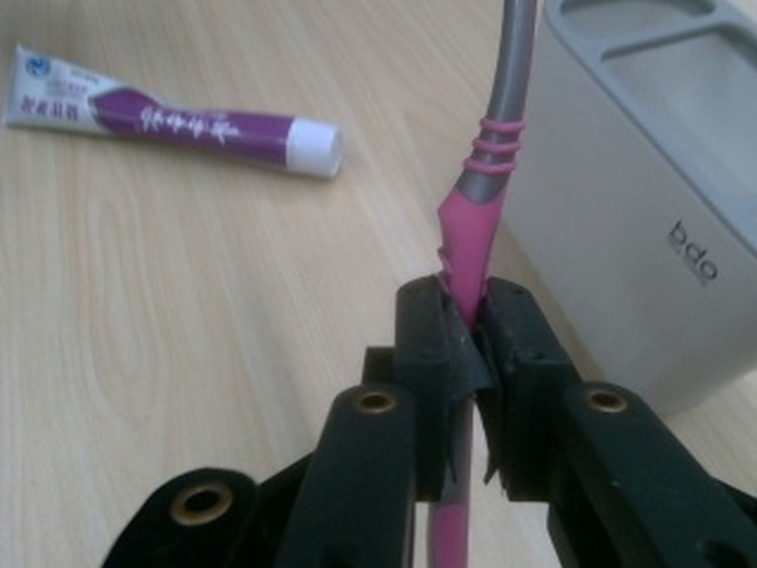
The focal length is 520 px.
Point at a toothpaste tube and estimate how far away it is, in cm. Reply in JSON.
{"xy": [62, 98], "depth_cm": 27.6}
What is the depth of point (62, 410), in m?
0.213
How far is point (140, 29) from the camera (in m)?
0.341
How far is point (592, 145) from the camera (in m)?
0.185
